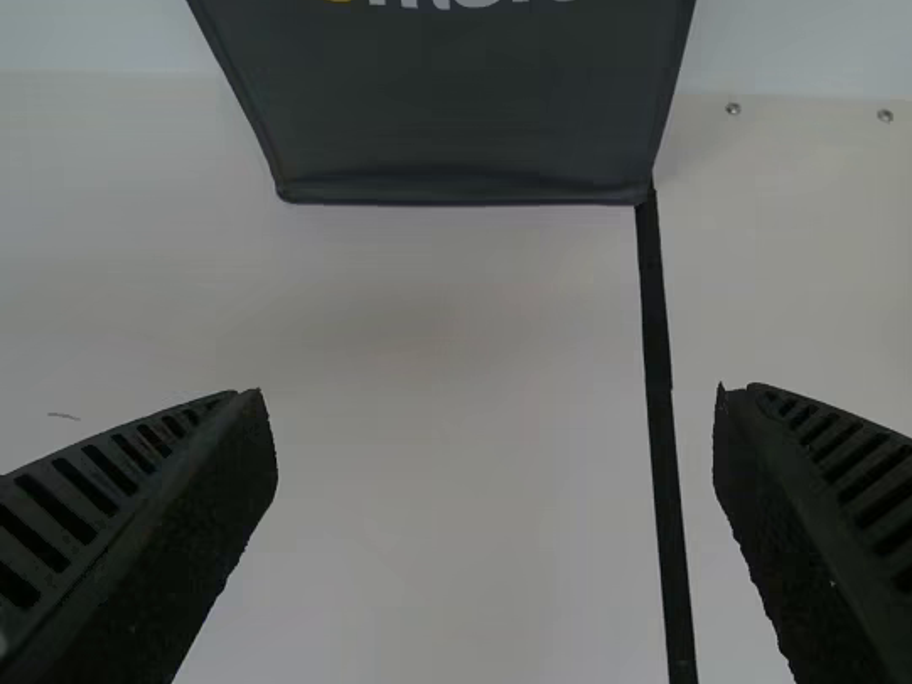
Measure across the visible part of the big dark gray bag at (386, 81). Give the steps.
Real size ≈ 28.6 cm
Endpoints: (231, 81), (675, 81)
Size in pixels = 675 - 231 = 444 px
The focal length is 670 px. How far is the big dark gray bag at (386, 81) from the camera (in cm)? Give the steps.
Depth = focal length · real size / size in pixels = 670 · 28.6 / 444 = 43.2 cm
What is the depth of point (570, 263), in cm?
51.3
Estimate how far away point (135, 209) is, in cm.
51.6
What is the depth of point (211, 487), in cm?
9.3
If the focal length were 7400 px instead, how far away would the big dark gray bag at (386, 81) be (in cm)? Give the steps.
Depth = focal length · real size / size in pixels = 7400 · 28.6 / 444 = 476.7 cm
